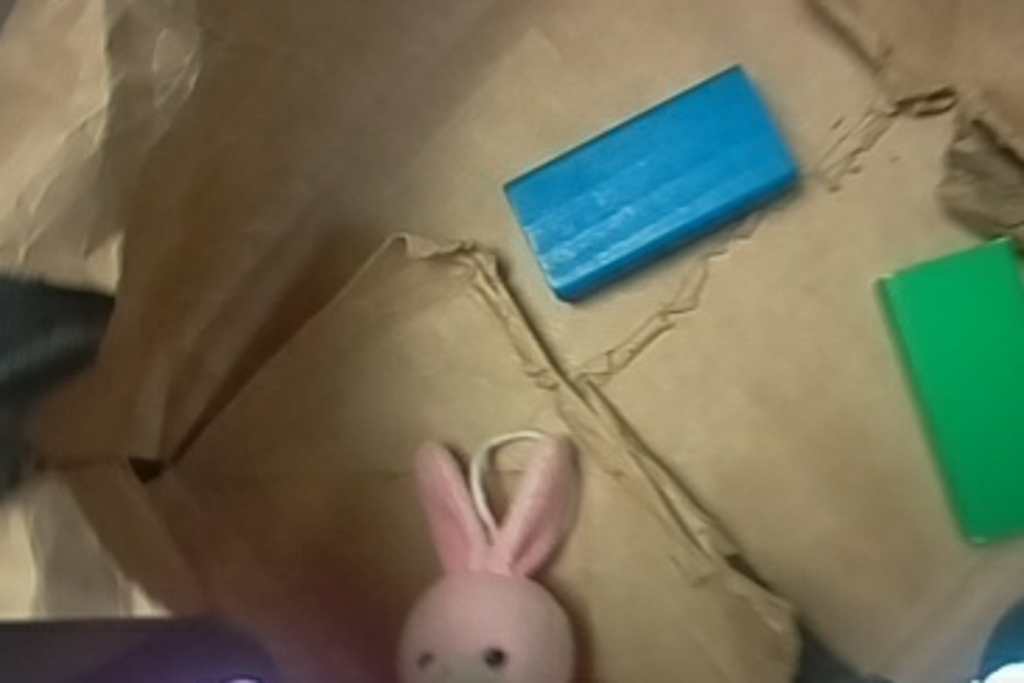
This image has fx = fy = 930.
Query: Give me the longest visible dimension of the blue block. I need it in cm. Format: JSON
Result: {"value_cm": 6.1}
Query: Check whether the width of the blue block is under 7.7 cm. Format: JSON
Result: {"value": true}
Query: Depth to the blue block, please. I need it in cm. Format: JSON
Result: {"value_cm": 21.1}
